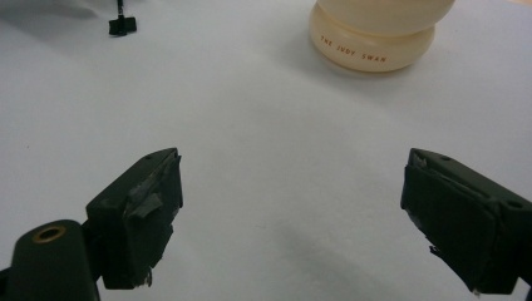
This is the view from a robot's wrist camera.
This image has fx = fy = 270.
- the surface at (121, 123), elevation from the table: 0.0 inches
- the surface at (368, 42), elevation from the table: 1.2 inches
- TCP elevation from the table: 2.2 inches
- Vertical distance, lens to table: 6.0 inches
